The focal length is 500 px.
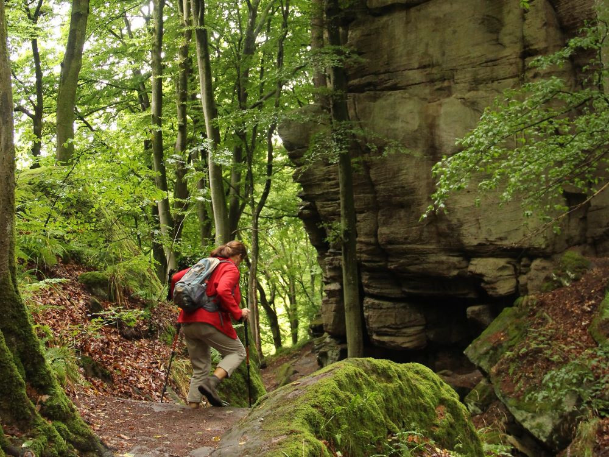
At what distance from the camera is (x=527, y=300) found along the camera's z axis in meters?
12.0

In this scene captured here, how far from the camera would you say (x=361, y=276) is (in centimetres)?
1558

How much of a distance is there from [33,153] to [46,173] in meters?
9.00

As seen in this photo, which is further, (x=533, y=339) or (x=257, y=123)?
(x=257, y=123)

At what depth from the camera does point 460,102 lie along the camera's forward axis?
1378cm

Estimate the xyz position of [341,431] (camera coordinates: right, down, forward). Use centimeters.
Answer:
(23, 123, 304)

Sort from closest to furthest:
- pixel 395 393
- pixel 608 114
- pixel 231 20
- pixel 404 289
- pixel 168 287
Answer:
1. pixel 395 393
2. pixel 608 114
3. pixel 168 287
4. pixel 404 289
5. pixel 231 20

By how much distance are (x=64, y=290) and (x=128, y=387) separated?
5.99 ft

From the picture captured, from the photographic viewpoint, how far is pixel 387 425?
11.1 ft

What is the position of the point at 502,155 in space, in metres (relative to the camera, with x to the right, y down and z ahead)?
(5.01, -1.85, 12.67)

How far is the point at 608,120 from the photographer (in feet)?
26.7

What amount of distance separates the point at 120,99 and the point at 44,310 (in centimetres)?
1598

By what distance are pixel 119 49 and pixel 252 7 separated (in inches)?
207

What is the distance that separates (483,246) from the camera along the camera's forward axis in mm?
13289

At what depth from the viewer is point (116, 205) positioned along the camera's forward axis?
8797 mm

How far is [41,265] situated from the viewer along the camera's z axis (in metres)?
7.61

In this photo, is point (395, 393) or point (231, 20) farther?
point (231, 20)

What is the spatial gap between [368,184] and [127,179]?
8084 millimetres

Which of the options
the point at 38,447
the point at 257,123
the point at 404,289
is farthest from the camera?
the point at 404,289

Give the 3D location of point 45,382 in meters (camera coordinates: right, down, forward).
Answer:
(-1.76, 1.05, 3.42)

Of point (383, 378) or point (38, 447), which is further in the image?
point (383, 378)

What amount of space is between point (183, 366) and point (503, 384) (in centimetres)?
645

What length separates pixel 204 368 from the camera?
6.18m
